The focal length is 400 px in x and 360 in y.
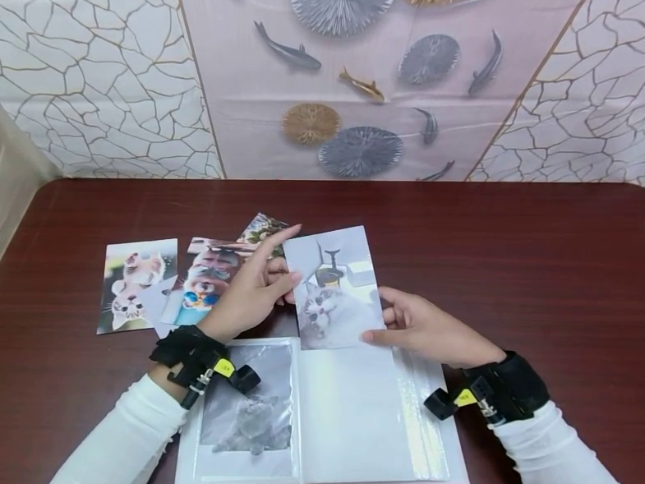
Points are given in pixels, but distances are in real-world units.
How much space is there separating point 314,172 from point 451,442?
0.45 meters

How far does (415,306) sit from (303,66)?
0.32m

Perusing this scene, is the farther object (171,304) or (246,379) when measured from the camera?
(171,304)

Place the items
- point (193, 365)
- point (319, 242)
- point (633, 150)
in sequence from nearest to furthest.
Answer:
point (193, 365) → point (319, 242) → point (633, 150)

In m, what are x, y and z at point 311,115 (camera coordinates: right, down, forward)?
(-0.016, -0.185, 0.530)

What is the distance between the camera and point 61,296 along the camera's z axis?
1.690 ft

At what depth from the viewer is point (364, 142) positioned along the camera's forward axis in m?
0.58

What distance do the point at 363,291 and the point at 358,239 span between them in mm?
68

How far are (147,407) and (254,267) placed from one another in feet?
0.63

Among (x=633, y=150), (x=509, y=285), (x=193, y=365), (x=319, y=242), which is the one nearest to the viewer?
(x=193, y=365)

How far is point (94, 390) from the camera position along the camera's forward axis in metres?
0.45

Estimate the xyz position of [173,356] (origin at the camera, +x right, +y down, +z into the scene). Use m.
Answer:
(-0.152, 0.129, 0.389)

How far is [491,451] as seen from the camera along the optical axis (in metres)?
0.44

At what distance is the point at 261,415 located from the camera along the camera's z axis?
0.43 meters

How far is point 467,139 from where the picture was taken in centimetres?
57.5

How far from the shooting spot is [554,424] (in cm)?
37.1

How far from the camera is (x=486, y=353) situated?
15.42 inches

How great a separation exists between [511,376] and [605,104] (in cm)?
38.3

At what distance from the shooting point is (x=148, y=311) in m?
0.51

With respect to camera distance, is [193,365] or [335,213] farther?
[335,213]

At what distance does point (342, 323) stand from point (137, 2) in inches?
17.06

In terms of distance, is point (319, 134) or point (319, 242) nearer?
point (319, 242)

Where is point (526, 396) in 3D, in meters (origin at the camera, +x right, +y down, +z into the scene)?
(0.184, 0.155, 0.374)
